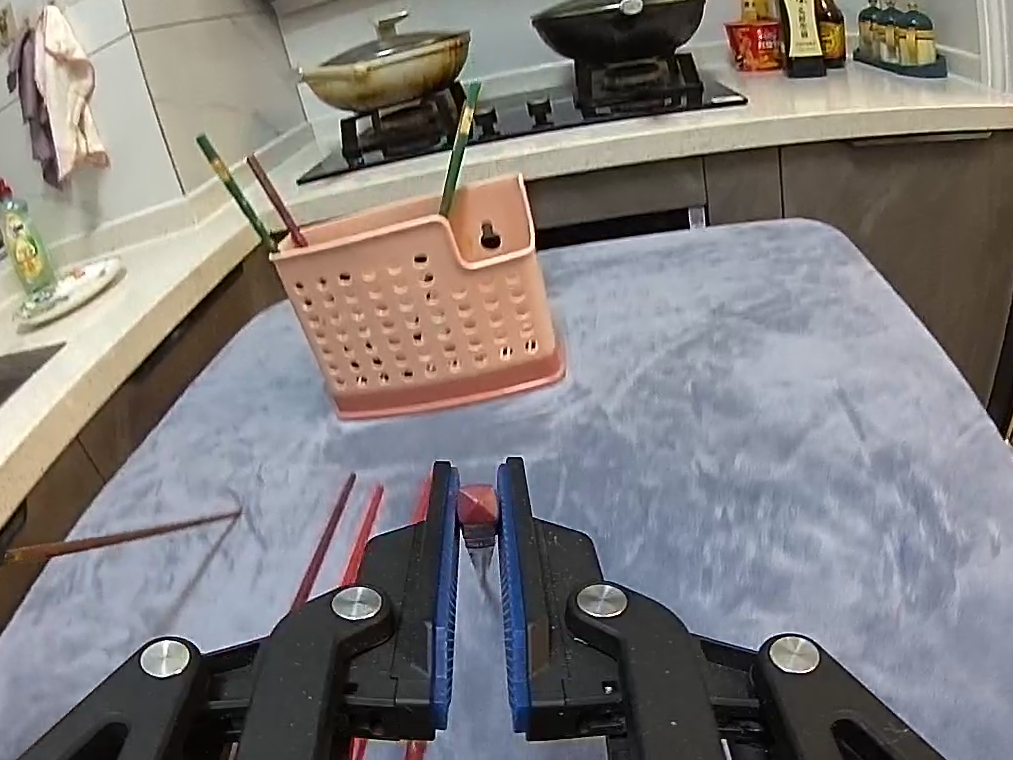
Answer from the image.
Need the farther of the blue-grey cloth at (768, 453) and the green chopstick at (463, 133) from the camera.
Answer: the green chopstick
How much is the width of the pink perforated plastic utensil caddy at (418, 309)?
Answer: around 18.0 cm
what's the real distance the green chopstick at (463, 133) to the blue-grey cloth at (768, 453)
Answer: around 29.9 cm
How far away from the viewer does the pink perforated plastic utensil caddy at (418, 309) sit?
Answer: around 43.1 cm
